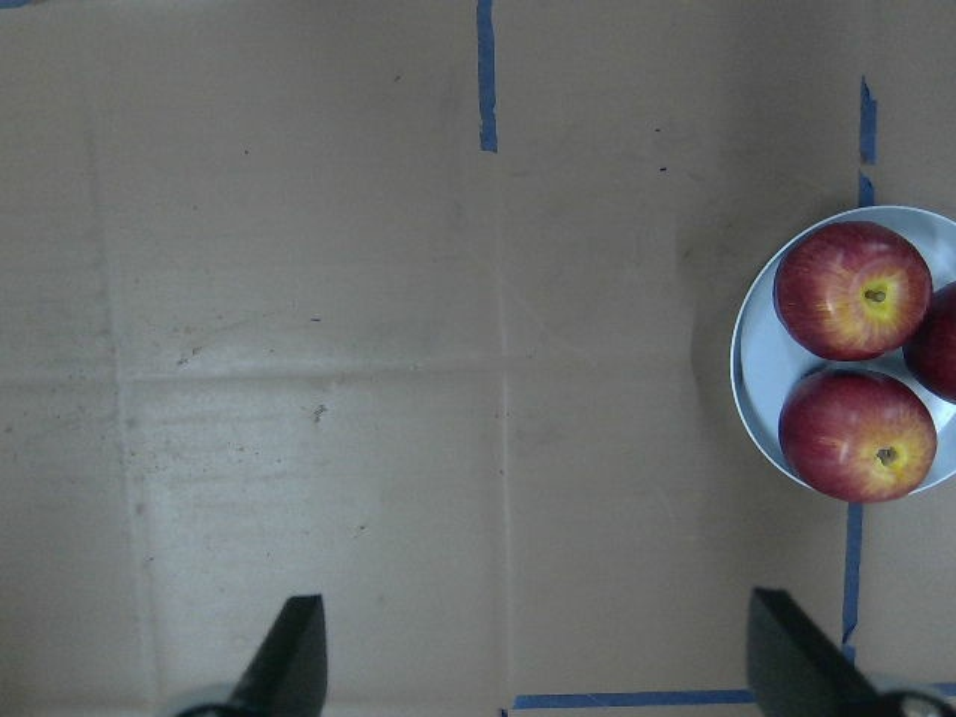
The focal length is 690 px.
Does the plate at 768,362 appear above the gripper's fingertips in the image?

yes

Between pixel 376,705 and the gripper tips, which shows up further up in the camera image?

the gripper tips

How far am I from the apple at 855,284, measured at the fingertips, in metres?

0.300 m

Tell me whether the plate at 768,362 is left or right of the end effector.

right

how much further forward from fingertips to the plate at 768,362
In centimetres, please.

28.4 cm

